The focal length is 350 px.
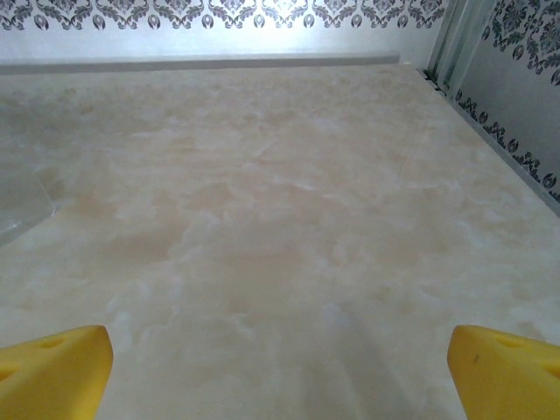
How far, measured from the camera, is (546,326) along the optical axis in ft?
0.622

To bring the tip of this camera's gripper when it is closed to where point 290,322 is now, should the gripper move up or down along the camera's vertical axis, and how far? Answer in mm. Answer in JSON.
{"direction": "down", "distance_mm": 23}

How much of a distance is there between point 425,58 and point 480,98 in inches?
3.69

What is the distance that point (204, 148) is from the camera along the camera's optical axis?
0.293m

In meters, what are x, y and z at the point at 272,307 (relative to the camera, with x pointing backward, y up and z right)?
(-0.192, -0.052, -0.004)

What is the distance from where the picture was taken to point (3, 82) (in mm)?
363

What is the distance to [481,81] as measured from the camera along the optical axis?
418 millimetres

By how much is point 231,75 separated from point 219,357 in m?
0.321

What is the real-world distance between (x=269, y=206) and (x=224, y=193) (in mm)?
36

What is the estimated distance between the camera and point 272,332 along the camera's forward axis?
18.1 centimetres

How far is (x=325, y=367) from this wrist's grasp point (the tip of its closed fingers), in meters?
0.089

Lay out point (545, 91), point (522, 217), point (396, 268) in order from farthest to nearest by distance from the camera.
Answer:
point (545, 91)
point (522, 217)
point (396, 268)

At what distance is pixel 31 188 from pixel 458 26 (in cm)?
48.5

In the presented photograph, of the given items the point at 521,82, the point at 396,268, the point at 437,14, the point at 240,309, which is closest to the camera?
the point at 240,309

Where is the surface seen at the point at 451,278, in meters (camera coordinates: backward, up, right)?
(-0.210, -0.040, 0.105)

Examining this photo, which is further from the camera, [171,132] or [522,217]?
[171,132]

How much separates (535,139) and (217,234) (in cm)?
33.8

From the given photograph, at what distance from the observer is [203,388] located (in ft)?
0.529

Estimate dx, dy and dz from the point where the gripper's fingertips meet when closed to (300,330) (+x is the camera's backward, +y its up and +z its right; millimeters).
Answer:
(-90, -27, 10)

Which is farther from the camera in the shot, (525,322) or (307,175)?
(307,175)

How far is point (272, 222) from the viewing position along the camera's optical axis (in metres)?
0.237

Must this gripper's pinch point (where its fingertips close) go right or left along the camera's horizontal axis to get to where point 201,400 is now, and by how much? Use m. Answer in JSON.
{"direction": "left", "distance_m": 0.037}

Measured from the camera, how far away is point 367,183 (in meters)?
0.270

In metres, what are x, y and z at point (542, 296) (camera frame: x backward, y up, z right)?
(-0.204, -0.049, 0.157)

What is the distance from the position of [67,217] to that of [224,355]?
0.148 m

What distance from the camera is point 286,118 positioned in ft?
1.093

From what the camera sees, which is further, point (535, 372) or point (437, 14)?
point (437, 14)
